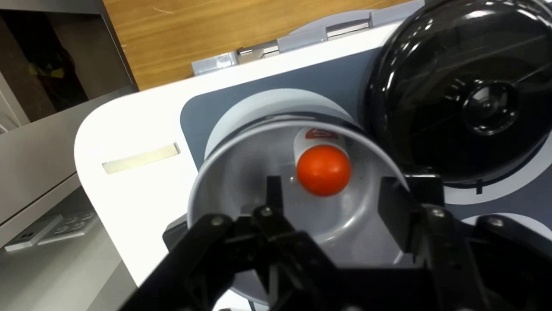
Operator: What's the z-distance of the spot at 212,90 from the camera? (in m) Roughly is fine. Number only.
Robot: 0.21
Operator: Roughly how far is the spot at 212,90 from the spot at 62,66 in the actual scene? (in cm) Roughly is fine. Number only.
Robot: 92
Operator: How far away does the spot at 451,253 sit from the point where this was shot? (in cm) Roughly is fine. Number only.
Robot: 9
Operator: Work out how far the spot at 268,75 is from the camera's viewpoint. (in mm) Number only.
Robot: 204
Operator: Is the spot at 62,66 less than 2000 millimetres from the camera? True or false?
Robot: true
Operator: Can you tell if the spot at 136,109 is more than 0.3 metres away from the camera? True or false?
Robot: false
